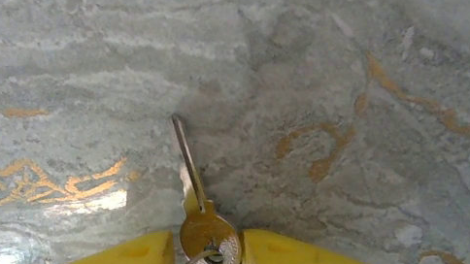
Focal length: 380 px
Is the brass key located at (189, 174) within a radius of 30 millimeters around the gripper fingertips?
yep
